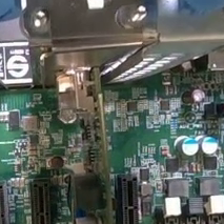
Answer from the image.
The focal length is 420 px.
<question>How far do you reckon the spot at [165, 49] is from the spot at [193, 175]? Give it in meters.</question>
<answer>About 0.12 meters.</answer>
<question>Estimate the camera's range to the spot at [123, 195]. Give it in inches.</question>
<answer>About 8 inches.</answer>
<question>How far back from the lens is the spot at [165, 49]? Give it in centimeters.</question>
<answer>About 10 centimeters.</answer>
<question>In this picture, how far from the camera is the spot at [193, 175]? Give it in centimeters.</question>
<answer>About 21 centimeters.</answer>
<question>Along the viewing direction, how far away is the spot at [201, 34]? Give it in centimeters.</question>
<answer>About 9 centimeters.</answer>
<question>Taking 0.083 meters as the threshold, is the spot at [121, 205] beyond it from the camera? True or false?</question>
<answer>True.</answer>
